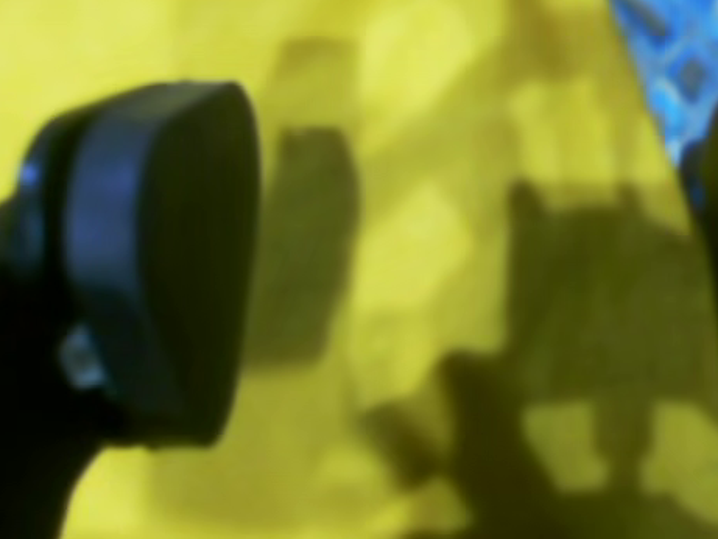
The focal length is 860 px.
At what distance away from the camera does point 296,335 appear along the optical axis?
15.2cm

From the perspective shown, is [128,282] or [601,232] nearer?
[128,282]

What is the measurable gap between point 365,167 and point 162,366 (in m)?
0.075

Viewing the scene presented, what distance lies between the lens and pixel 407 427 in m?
0.153

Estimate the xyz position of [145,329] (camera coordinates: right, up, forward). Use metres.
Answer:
(-0.019, -0.005, 0.082)

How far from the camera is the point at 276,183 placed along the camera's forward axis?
152mm

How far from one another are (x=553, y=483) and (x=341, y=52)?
8.7 cm

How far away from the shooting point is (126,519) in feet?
0.497

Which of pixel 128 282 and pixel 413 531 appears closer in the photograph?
pixel 128 282

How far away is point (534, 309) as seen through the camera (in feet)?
0.505

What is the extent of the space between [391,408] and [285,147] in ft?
0.163

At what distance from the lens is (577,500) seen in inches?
6.09

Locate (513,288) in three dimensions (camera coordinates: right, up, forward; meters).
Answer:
(0.028, -0.003, 0.154)

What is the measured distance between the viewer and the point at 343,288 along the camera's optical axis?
0.500ft

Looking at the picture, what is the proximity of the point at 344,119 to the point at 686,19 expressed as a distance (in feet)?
0.225

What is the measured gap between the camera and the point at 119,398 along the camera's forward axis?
0.089m

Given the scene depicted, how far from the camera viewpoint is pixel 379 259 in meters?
0.153

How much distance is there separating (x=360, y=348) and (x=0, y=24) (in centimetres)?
8.3

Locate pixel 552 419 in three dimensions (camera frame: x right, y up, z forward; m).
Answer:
(0.036, -0.027, 0.154)

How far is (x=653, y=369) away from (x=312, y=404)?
63mm

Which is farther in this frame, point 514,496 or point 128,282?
point 514,496
